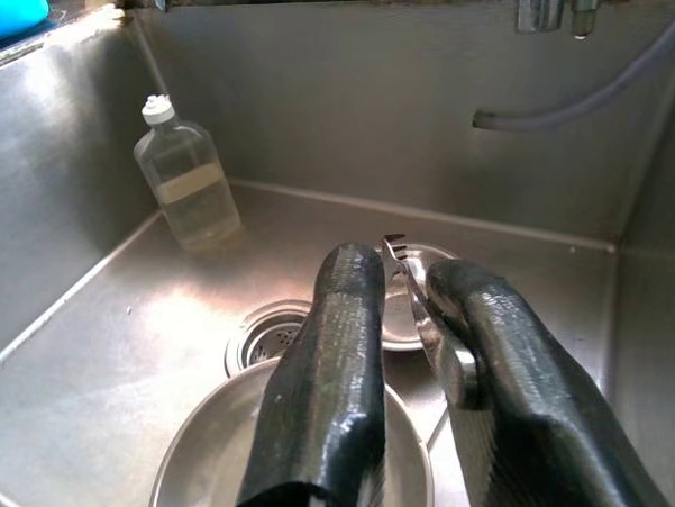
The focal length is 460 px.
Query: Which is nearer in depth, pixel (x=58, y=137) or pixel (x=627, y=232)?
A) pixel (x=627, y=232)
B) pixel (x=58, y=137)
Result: A) pixel (x=627, y=232)
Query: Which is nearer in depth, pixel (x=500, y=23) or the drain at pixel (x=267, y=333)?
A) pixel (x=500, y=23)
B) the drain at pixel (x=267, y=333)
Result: A) pixel (x=500, y=23)
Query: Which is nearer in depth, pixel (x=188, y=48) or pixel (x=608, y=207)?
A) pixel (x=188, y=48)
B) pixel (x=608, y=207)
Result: B) pixel (x=608, y=207)
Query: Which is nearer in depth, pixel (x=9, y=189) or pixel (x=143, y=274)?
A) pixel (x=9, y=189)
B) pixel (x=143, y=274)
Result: A) pixel (x=9, y=189)
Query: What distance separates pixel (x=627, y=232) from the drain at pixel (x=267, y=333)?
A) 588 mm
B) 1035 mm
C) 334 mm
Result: C) 334 mm
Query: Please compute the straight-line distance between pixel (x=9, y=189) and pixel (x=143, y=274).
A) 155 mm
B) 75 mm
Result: A) 155 mm
